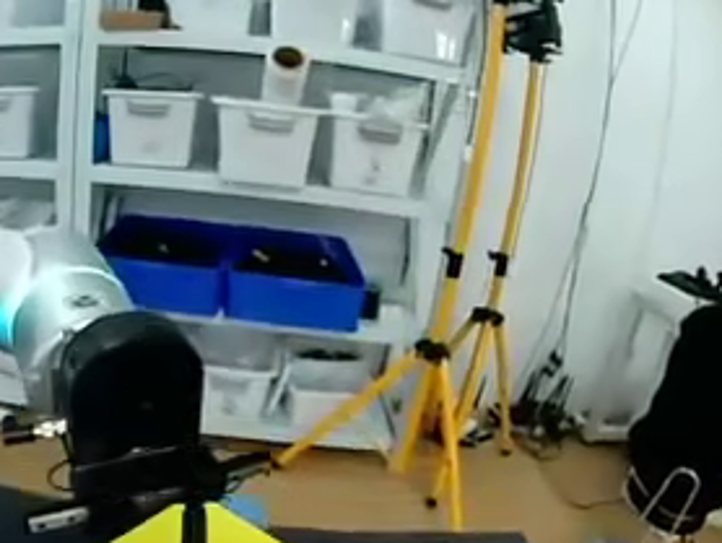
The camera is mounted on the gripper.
depth at the point at (437, 367) ... 5 feet.
farther from camera (the point at (538, 32) vs the point at (601, 424)) ... The point at (601, 424).
depth at the point at (390, 170) ... 5 feet.
d_depth(the point at (634, 240), the point at (136, 14)) ... 4 feet.
